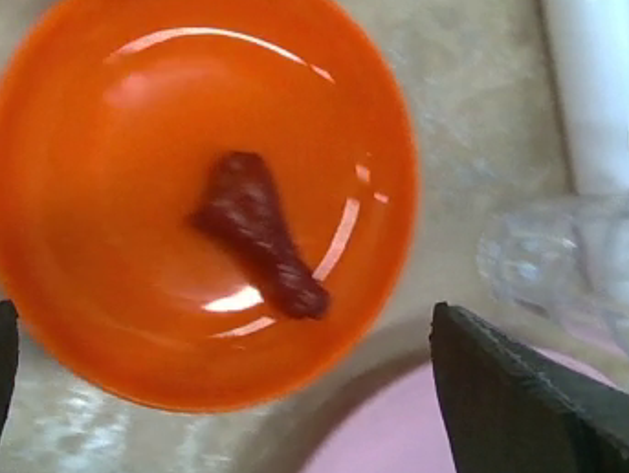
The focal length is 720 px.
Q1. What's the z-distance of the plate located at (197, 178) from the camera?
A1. Approx. 24.1 cm.

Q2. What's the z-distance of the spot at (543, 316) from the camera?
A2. Approx. 31.7 cm.

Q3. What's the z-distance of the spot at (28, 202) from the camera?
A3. Approx. 21.3 cm.

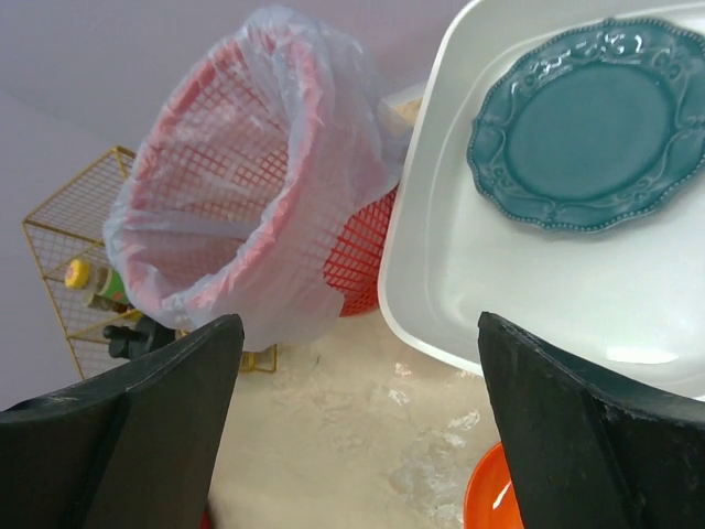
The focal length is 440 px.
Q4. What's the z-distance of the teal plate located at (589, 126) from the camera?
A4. Approx. 38.6 cm.

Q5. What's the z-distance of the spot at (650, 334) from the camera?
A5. Approx. 32.5 cm.

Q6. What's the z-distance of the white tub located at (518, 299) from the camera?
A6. Approx. 39.3 cm.

